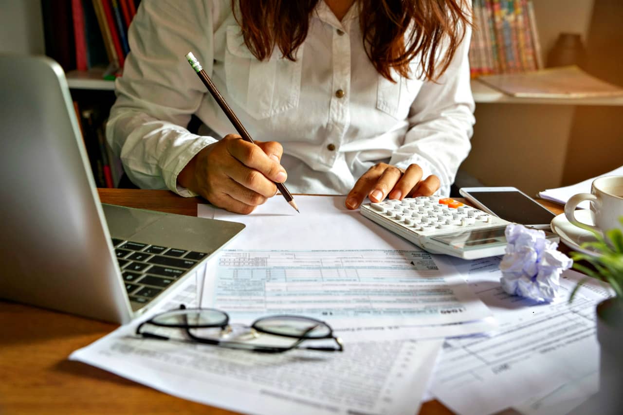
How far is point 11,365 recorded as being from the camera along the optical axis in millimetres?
432

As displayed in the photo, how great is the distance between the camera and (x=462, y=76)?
1.18 metres

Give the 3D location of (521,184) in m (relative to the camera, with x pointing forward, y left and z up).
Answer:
(1.90, -0.74, 0.08)

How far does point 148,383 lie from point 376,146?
0.80 metres

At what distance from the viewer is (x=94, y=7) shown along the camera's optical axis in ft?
4.83

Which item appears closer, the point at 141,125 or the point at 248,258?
the point at 248,258

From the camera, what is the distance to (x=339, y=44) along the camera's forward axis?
1037mm

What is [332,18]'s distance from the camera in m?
1.02

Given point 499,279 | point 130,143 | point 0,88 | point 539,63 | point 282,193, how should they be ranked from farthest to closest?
point 539,63, point 130,143, point 282,193, point 499,279, point 0,88

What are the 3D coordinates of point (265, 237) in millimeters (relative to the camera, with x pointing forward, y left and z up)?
(681, 58, -38)

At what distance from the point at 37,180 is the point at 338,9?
0.79 metres

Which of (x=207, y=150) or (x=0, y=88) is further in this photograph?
(x=207, y=150)

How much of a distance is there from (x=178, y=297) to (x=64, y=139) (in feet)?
0.66

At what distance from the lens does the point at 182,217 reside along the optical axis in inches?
28.0

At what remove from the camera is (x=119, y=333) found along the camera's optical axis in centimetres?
47

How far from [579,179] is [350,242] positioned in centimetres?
176

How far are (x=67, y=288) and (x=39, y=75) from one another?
197mm

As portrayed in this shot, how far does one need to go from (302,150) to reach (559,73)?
3.57 ft

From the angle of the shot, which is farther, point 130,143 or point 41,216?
point 130,143

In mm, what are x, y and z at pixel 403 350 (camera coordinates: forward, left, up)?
(462, -78, -122)

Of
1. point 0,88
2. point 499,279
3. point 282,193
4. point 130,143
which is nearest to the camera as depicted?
point 0,88

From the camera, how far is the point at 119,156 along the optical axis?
0.97m

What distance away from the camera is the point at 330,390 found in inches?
16.0
